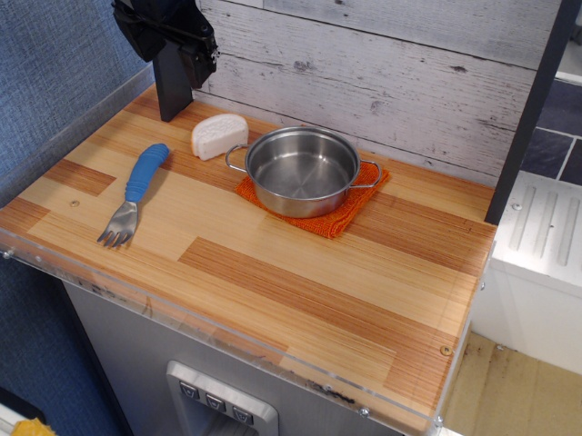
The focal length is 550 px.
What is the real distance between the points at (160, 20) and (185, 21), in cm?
1.8
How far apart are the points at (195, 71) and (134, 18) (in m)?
0.066
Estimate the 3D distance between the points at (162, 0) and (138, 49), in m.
0.081
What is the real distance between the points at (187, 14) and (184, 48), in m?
0.025
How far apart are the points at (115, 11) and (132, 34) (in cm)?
2.1
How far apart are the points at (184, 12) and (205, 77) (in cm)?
6.2
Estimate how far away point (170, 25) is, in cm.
40.2
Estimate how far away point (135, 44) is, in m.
0.454
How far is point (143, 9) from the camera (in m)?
0.399
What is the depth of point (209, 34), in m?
0.397
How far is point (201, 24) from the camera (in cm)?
40.0
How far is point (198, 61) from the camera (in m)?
0.420
